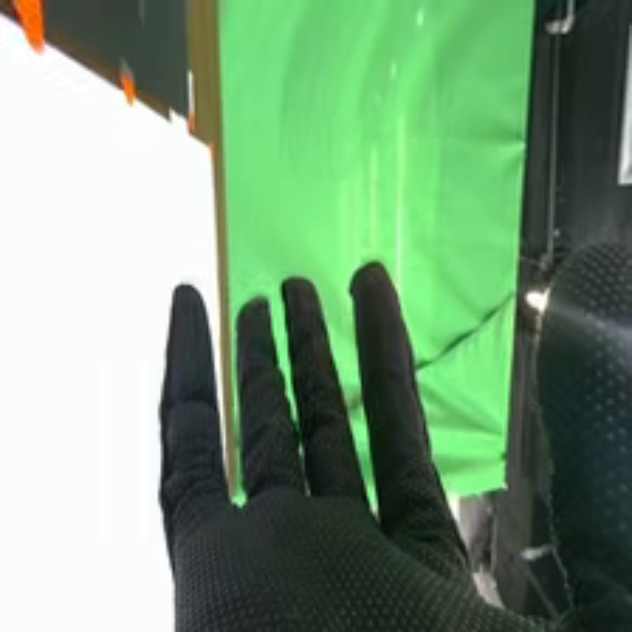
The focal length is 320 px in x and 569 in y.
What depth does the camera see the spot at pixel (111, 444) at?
about 21.0 cm
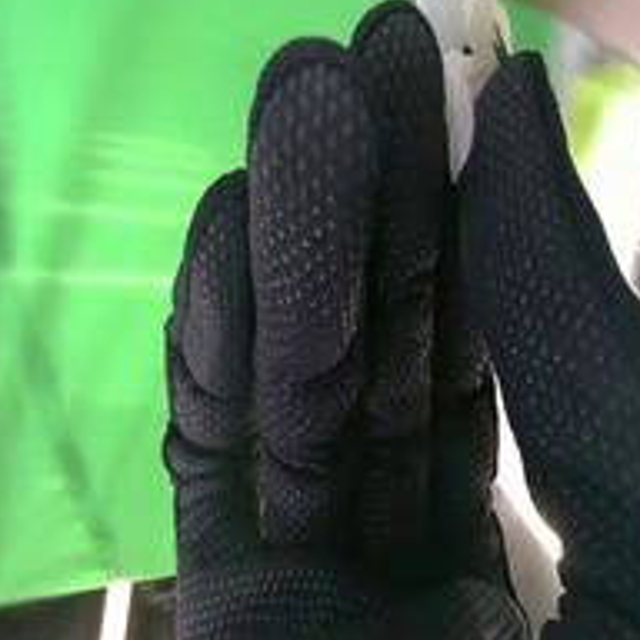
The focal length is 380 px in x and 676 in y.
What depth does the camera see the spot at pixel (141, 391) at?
about 99.2 cm
